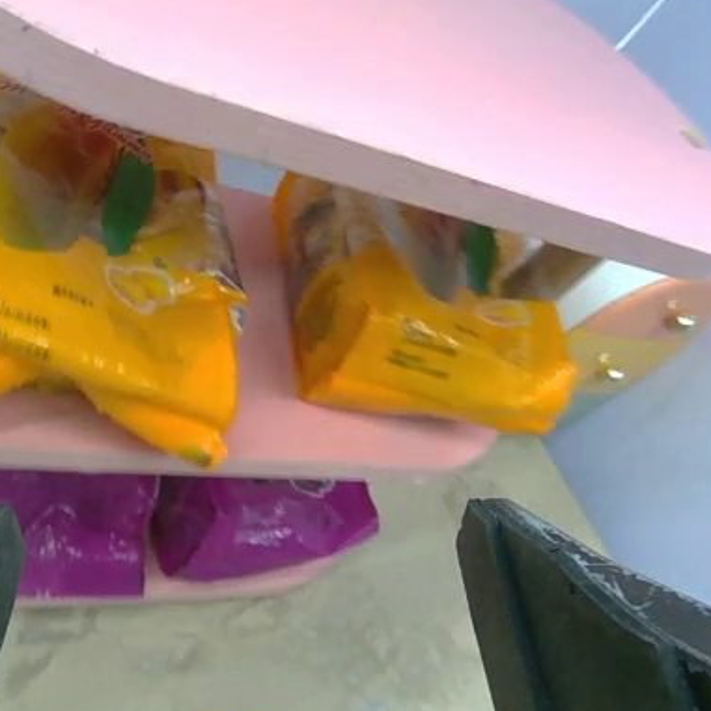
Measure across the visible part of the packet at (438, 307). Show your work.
Actual span ≈ 13.9 cm
Opposite edges: (290, 286), (560, 325)
Span in pixels = √((560 - 290)² + (325 - 286)²) = 273 px
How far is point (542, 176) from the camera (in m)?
0.257
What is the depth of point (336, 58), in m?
0.230
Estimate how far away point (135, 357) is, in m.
0.276
